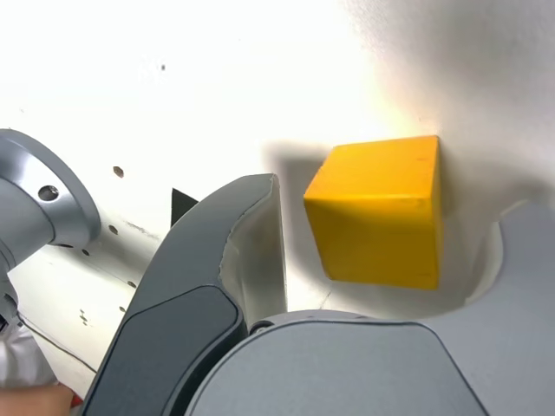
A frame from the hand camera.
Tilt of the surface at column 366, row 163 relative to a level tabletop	89°
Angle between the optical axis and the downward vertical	44°
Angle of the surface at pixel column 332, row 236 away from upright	89°
